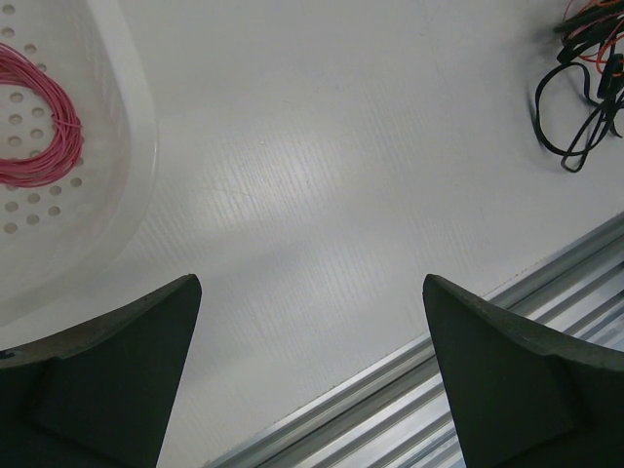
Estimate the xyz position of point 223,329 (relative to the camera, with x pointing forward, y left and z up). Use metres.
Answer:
(0.268, 0.063, -0.062)

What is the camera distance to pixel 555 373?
0.069 metres

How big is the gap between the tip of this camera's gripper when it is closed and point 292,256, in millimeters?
130

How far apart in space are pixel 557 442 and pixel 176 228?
230 mm

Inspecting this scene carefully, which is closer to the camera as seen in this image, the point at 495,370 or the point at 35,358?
the point at 35,358

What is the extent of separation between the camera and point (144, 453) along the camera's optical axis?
103 mm

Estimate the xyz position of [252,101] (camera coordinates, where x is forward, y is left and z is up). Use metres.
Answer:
(0.259, 0.042, 0.093)

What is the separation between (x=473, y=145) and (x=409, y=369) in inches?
7.75

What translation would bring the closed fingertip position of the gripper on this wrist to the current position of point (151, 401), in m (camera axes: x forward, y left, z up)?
(-0.042, 0.044, -0.028)

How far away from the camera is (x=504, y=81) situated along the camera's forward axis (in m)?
0.326

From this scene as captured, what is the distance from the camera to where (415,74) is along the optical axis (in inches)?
11.69

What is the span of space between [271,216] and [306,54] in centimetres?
11.7

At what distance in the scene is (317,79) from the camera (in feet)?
0.892

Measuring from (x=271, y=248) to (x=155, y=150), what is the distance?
12.4 cm

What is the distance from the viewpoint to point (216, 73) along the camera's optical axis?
250 mm

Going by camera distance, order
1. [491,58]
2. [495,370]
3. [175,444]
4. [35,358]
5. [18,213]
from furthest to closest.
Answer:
[491,58], [175,444], [18,213], [495,370], [35,358]

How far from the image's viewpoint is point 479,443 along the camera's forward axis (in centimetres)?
10.1

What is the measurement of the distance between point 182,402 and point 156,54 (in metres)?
0.230

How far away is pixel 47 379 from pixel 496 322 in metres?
0.097

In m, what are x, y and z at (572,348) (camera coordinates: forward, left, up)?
(0.078, -0.053, -0.022)

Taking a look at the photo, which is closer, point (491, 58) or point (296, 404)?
point (296, 404)

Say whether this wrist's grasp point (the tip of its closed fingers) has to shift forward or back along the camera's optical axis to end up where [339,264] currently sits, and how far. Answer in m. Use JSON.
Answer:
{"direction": "forward", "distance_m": 0.142}

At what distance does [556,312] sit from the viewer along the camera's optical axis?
14.74 inches

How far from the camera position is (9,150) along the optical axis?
0.696 ft

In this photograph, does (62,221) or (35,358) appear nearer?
(35,358)

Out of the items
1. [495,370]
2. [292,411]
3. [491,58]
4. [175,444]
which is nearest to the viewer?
[495,370]

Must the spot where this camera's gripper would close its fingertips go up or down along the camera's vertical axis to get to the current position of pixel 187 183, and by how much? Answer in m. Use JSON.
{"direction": "up", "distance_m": 0.054}
